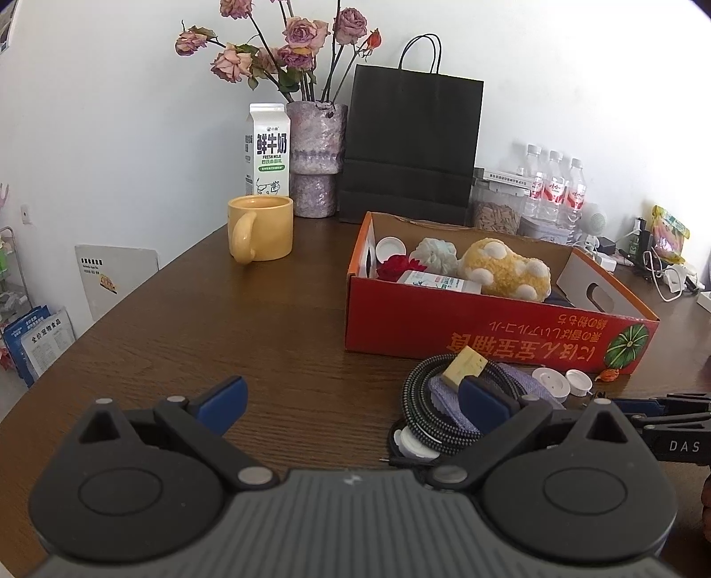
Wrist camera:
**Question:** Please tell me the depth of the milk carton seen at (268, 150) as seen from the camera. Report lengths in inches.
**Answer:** 21.8 inches

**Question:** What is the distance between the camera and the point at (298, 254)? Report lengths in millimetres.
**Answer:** 480 millimetres

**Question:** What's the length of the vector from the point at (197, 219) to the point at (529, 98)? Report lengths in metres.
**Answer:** 0.889 metres

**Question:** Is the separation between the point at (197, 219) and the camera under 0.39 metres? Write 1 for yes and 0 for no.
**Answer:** 0

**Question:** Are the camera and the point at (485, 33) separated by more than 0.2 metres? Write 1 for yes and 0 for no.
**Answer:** 1

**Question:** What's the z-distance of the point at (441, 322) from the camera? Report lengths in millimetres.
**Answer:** 257 millimetres

